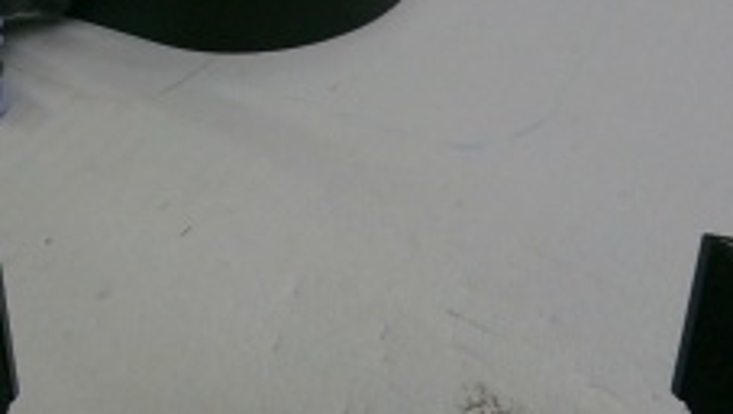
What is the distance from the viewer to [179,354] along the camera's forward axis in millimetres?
181

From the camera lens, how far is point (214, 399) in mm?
171

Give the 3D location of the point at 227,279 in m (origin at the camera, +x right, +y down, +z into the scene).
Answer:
(-0.041, 0.021, 0.200)

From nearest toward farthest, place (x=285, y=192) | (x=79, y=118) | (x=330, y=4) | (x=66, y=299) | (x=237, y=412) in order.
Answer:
(x=237, y=412), (x=66, y=299), (x=285, y=192), (x=79, y=118), (x=330, y=4)

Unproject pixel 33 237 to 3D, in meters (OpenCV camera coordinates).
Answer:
(-0.106, 0.010, 0.211)

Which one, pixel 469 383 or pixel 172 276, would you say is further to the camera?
pixel 172 276

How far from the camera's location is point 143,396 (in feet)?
0.561

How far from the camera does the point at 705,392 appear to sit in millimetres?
98

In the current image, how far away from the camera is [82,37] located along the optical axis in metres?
0.302

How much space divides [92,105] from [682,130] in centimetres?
21.2

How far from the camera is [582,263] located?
0.208m

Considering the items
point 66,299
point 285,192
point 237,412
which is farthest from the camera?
point 285,192

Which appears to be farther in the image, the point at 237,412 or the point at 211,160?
the point at 211,160

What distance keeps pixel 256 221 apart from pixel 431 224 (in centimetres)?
5.4

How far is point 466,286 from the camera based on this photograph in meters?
0.201

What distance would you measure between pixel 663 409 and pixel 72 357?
0.148m

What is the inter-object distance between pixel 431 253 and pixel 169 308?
77mm

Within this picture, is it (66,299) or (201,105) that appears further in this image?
(201,105)

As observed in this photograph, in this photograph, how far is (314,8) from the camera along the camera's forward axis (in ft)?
0.931

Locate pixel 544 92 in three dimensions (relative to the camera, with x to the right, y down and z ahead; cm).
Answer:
(6.3, -4.1, 26.9)

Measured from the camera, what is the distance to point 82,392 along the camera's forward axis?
17.1 centimetres

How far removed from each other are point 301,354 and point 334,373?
1.0cm

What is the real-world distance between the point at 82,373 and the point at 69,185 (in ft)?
0.261
